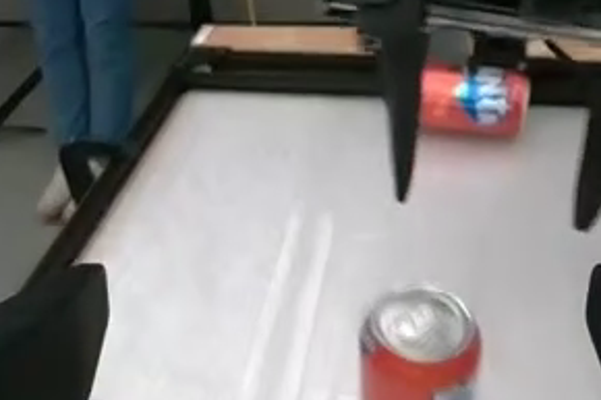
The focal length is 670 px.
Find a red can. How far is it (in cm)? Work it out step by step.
Position in the image: (473, 102)
Opposite edges: (472, 133), (477, 69)
Size in the image = √((477 - 472)² + (133 - 69)²) = 64 px
Actual size ≈ 6.2 cm
Depth = focal length · actual size / size in the image = 670 · 6.2 / 64 = 64.9 cm
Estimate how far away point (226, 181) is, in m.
0.659
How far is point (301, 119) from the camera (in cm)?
72.8
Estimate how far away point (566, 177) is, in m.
0.616
